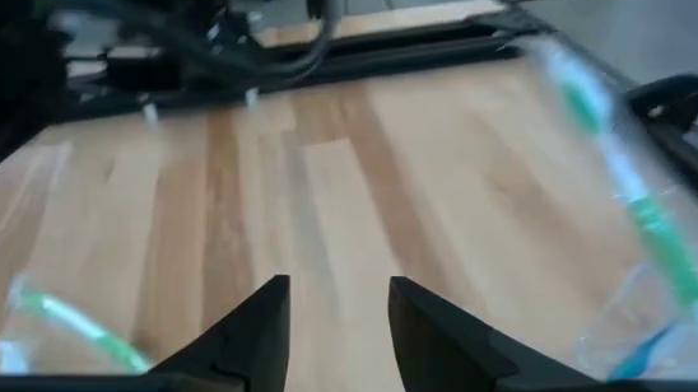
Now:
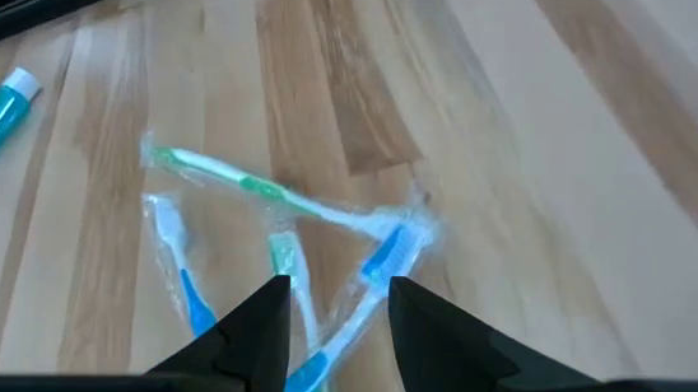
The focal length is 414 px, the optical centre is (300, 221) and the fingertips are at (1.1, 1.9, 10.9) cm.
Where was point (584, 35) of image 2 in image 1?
[405, 249]
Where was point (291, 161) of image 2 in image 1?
[151, 324]
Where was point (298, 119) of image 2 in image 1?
[169, 283]
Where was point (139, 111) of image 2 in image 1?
[23, 247]
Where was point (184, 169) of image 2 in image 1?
[48, 318]
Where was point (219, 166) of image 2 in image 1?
[82, 320]
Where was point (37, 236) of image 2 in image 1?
out of view
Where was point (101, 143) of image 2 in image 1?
out of view
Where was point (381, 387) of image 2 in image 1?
out of view
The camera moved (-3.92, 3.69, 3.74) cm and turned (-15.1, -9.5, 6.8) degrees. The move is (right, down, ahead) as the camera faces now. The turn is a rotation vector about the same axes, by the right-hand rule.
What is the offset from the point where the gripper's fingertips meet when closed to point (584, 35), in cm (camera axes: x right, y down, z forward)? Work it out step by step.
In image 1: (405, 249)
Lens distortion: small
Corrected for the turn = (405, 249) rotated by (15.1, 9.5, -6.8) degrees = (482, 119)
Shift in x = 482 - 584 = -102 px
Pixels from centre = 482 - 300 = 182 px
Depth = (focal length * move right - pixels from centre * move ahead) / shift = (414 * (-3.92) - 182 * 3.74) / (-102) = (-1622.88 - 680.68) / (-102) = -2303.56 / (-102) = 22.6 cm
Right of the camera ~ 15.7 cm
Down from the camera ~ -10.3 cm
From the fingertips = (right, down, depth) - fingertips = (15.7, -10.3, 22.6) - (1.1, 1.9, 10.9) = (14.6, -12.2, 11.7) cm
Between the fingers? no
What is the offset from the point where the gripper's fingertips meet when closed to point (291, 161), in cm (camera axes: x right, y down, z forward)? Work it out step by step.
In image 1: (151, 324)
Lens distortion: small
Corrected for the turn = (151, 324) rotated by (15.1, 9.5, -6.8) degrees = (234, 223)
Shift in y = 223 - 161 = 62 px
Pixels from centre = 223 - 221 = 2 px
Depth = (focal length * move down - pixels from centre * move ahead) / shift = (414 * 3.69 - 2 * 3.74) / 62 = (1527.66 - 7.48) / 62 = 1520.18 / 62 = 24.5 cm
Right of the camera = (x - centre x) * depth / focal length = (291 - 300) * 24.5 / 414 = -0.5 cm
Down from the camera = (y - centre y) * depth / focal length = (161 - 221) * 24.5 / 414 = -3.6 cm
From the fingertips = (right, down, depth) - fingertips = (-0.5, -3.6, 24.5) - (1.1, 1.9, 10.9) = (-1.6, -5.5, 13.6) cm
Between the fingers? no
